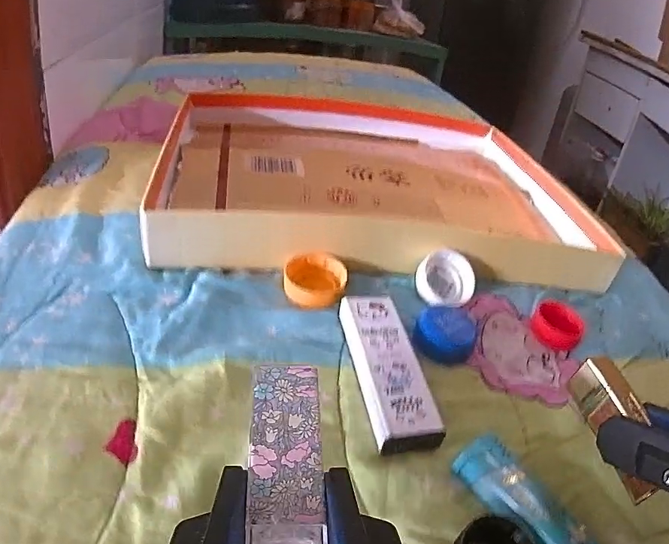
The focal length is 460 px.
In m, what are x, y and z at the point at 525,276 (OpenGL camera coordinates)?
(0.118, 0.001, -0.270)

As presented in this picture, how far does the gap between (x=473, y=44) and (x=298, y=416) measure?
251.8cm

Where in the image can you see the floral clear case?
[283,439]

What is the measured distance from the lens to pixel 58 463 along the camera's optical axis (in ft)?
0.431

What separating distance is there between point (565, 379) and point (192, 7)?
1.323 meters

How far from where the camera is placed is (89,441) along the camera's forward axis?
0.465 ft

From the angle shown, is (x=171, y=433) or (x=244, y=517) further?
(x=171, y=433)

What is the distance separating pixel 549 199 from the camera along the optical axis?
1.180 feet

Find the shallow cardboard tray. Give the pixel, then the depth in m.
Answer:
(373, 255), 0.245 m

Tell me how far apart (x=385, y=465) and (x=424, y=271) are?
0.110 metres

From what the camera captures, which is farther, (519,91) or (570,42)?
(519,91)

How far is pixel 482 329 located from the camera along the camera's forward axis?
0.756 feet

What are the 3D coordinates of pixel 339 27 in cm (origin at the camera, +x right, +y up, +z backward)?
(3.1, 75.2, -127.9)

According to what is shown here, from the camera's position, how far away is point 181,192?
28.7cm

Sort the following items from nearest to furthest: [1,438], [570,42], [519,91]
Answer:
[1,438] < [570,42] < [519,91]

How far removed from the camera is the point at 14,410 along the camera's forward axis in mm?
144

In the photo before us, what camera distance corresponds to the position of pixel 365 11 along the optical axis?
126.9 centimetres

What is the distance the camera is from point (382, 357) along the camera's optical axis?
0.189 meters

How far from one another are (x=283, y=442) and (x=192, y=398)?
0.239 feet
